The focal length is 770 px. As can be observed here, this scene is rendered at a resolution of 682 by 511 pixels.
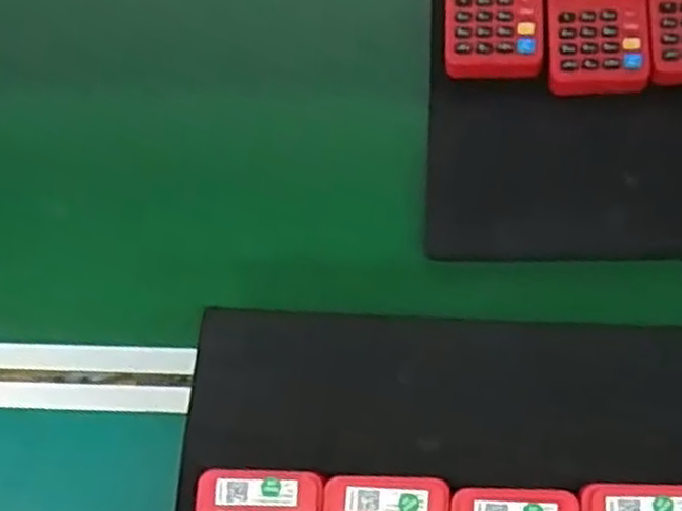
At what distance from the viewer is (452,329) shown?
0.387 metres

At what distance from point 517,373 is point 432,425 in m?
0.051

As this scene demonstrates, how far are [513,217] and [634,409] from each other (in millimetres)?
148

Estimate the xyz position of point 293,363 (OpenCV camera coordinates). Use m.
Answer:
(-0.024, 0.059, 0.414)

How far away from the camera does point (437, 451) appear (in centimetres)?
37.8

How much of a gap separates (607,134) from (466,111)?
8.8 centimetres

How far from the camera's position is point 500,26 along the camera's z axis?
0.500 meters

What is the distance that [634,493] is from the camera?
0.336 metres

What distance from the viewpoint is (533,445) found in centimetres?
37.9

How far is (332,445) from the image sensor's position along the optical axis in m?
0.395

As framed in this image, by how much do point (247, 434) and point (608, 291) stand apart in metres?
0.237

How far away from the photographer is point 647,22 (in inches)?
19.01

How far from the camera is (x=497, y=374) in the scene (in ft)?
1.253

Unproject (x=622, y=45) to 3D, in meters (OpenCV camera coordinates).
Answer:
(0.174, -0.127, 0.481)

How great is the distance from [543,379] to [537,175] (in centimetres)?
14.5

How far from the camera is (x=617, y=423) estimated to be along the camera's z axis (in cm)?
37.6

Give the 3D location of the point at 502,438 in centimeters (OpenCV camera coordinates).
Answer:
(8.3, 9.4, 38.0)

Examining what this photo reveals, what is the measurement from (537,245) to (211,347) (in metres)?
0.204
